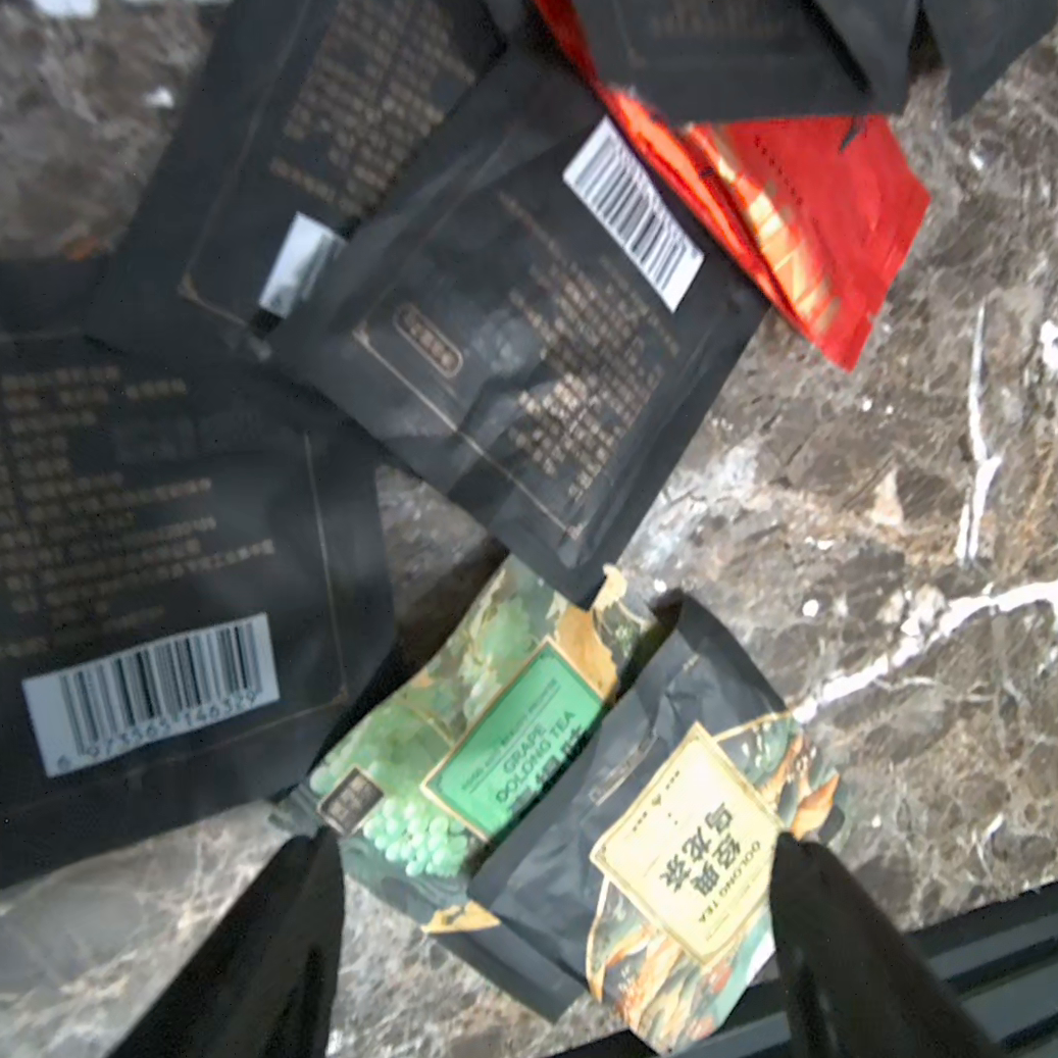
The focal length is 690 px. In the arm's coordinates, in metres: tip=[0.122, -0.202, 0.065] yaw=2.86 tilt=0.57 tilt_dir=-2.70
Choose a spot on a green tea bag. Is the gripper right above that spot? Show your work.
Green tea bag: at (458, 768)
Where the gripper would land: (468, 725)
Error right in the picture ≈ -0.002 m
Error up in the picture ≈ -0.009 m
Picture right, in the arm's axes = (cos(yaw), sin(yaw)) = (cos(2.86), sin(2.86)) = (-0.961, 0.278)
Picture up, in the arm's axes = (-sin(yaw), cos(yaw)) = (-0.278, -0.961)
Move = error right × picture right + error up × picture up = -0.002 × (-0.961, 0.278) + (-0.009) × (-0.278, -0.961) = (0.004, 0.008) m
Goal = tip + move = (0.122, -0.202) + (0.004, 0.008) = (0.126, -0.194) m
Length of the move = √(0.004² + 0.008²) = 0.009 m
Lined up (within 0.02 m)? 0.009 < 0.02, so yes
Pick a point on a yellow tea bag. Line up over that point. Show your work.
Yellow tea bag: at (682, 865)
Where the gripper would land: (468, 725)
Error right in the picture ≈ 0.051 m
Error up in the picture ≈ -0.042 m
Picture right, in the arm's axes = (cos(yaw), sin(yaw)) = (cos(2.86), sin(2.86)) = (-0.961, 0.278)
Picture up, in the arm's axes = (-sin(yaw), cos(yaw)) = (-0.278, -0.961)
Move = error right × picture right + error up × picture up = 0.051 × (-0.961, 0.278) + (-0.042) × (-0.278, -0.961) = (-0.037, 0.055) m
Goal = tip + move = (0.122, -0.202) + (-0.037, 0.055) = (0.085, -0.147) m
Length of the move = √((-0.037)² + 0.055²) = 0.066 m
Lined up before the move (within 0.02 m)? 0.066 ≥ 0.02, so no
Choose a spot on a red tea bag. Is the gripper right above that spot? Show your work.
Red tea bag: at (788, 216)
Where the gripper would land: (468, 725)
Error right in the picture ≈ 0.068 m
Error up in the picture ≈ 0.098 m
Picture right, in the arm's axes = (cos(yaw), sin(yaw)) = (cos(2.86), sin(2.86)) = (-0.961, 0.278)
Picture up, in the arm's axes = (-sin(yaw), cos(yaw)) = (-0.278, -0.961)
Move = error right × picture right + error up × picture up = 0.068 × (-0.961, 0.278) + 0.098 × (-0.278, -0.961) = (-0.093, -0.075) m
Goal = tip + move = (0.122, -0.202) + (-0.093, -0.075) = (0.029, -0.277) m
Length of the move = √((-0.093)² + (-0.075)²) = 0.119 m
Lined up (within 0.02 m)? 0.119 ≥ 0.02, so no
